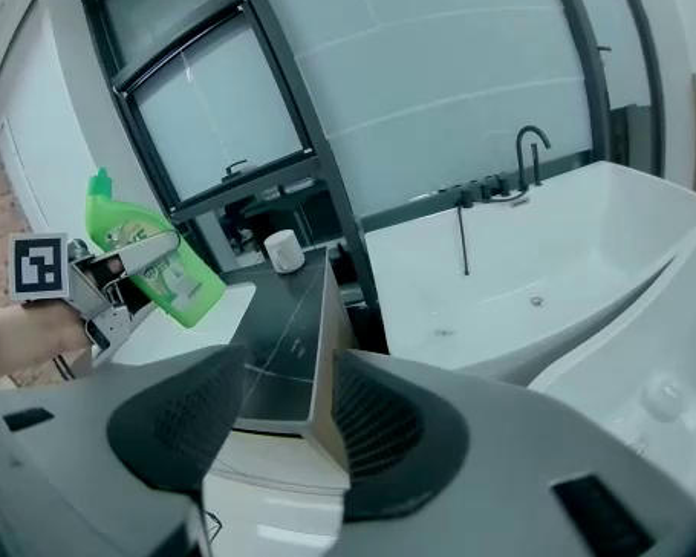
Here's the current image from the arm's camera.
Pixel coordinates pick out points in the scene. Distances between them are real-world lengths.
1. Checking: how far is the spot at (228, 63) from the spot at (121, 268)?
43.5 inches
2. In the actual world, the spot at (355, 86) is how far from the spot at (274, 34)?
16.2 inches
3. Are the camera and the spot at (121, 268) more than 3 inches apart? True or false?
true
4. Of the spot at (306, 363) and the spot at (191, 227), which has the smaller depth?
the spot at (306, 363)
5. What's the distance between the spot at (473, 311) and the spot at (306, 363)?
26.8 inches
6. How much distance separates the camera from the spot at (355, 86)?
31.2 inches
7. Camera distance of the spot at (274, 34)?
22.7 inches
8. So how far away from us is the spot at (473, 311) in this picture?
31.8 inches
